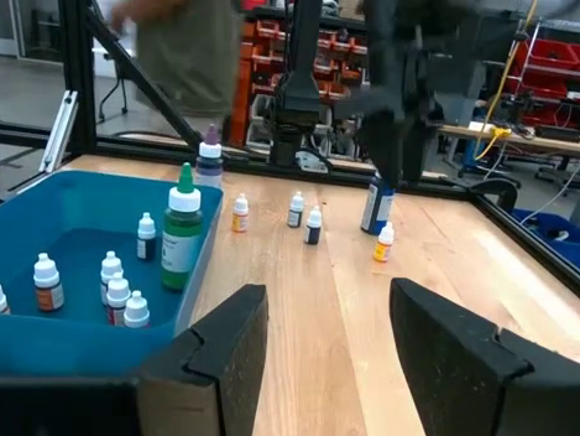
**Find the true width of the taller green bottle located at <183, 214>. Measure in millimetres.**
33

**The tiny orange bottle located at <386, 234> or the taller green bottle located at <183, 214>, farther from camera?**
tiny orange bottle

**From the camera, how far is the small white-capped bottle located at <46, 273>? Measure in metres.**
0.309

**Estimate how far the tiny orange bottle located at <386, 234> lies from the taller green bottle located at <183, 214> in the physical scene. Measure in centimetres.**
24.8

